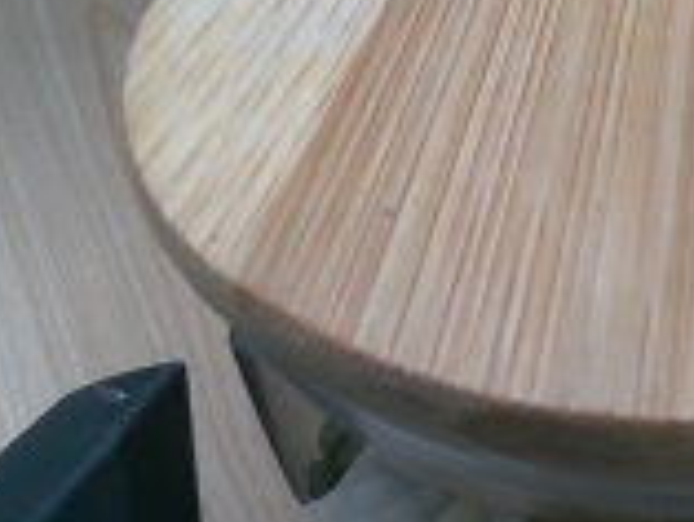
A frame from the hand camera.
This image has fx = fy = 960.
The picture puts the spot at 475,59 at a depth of 6.7 cm.
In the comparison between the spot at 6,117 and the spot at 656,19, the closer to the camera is the spot at 656,19.
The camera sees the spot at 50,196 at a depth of 19.9 cm.
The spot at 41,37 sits 25.2 cm from the camera.
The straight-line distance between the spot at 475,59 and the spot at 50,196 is 14.8 cm.
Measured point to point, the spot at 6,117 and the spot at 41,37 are 3.6 cm apart.
